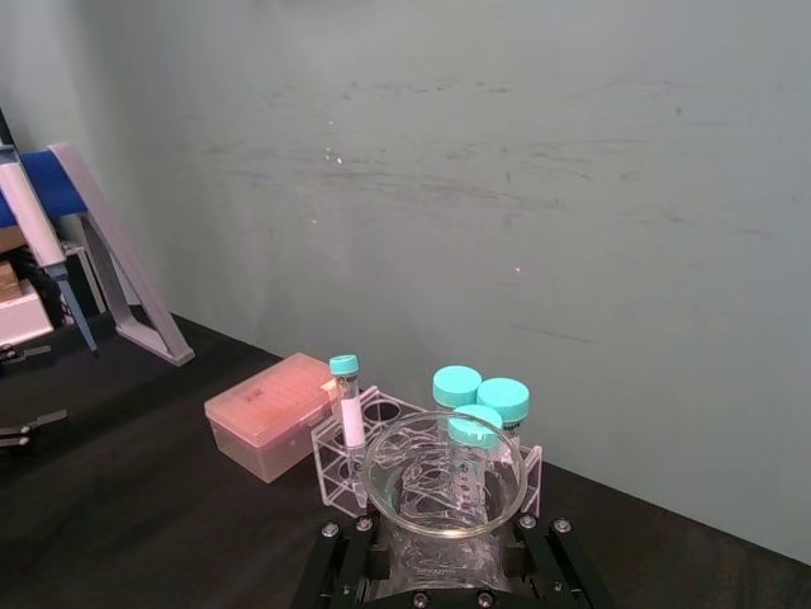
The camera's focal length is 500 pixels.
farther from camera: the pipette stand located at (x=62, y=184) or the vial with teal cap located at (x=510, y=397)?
Probably the pipette stand.
